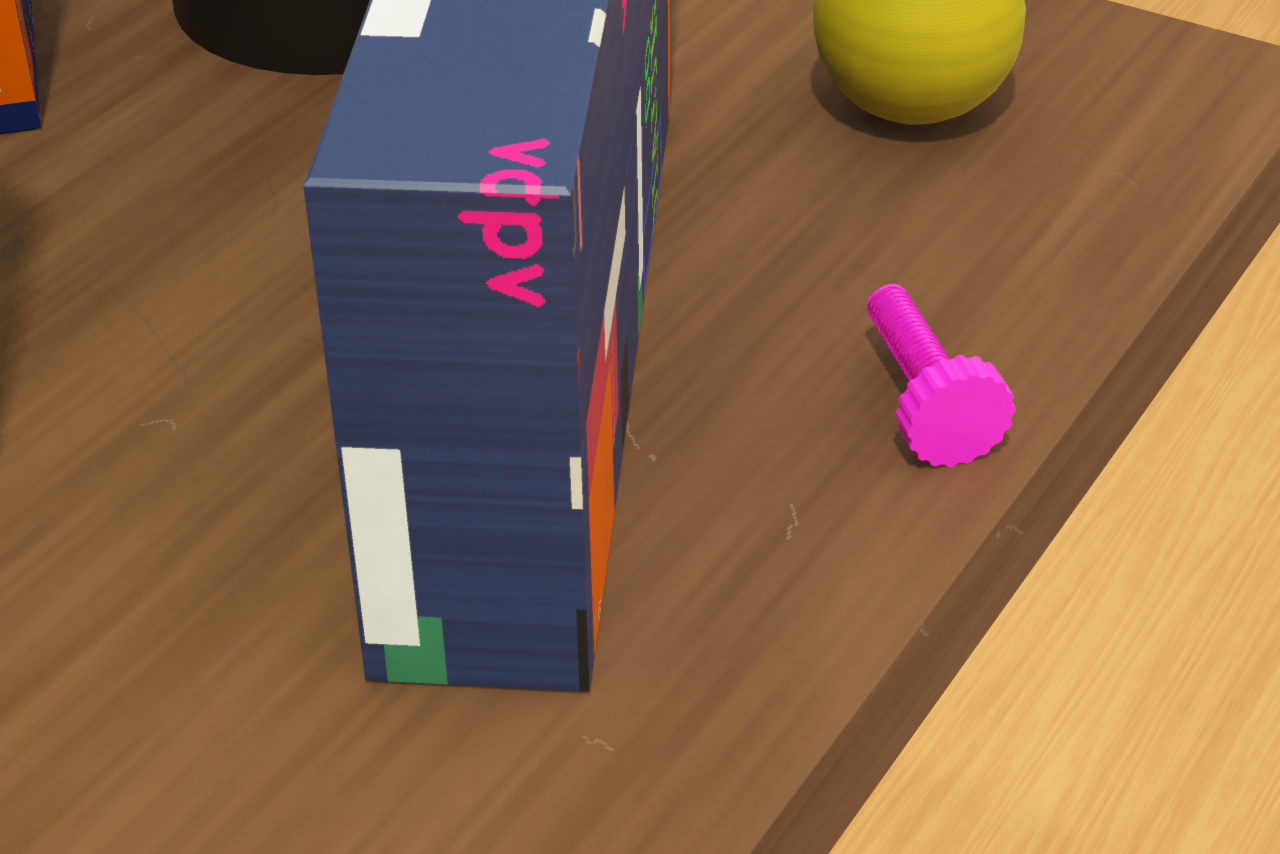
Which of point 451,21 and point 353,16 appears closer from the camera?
point 451,21

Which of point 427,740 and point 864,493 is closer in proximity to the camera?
point 427,740

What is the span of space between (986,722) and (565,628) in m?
0.984

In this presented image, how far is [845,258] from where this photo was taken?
43.4 centimetres

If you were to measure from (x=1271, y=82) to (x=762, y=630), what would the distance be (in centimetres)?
20.0

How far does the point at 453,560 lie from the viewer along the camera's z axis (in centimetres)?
33.0

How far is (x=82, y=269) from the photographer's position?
435 mm

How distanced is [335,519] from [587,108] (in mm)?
103

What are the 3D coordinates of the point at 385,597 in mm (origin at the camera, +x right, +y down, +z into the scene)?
(-38, 25, 336)

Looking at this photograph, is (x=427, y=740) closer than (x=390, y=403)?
No

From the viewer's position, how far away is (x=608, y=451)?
360 mm

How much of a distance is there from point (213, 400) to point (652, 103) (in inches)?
3.85

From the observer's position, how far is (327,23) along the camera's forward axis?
0.482 meters

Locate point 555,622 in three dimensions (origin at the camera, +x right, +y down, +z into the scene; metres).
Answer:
(-0.012, 0.029, 0.337)

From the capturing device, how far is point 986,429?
38.3 cm

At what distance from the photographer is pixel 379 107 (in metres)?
0.304

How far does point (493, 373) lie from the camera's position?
308mm
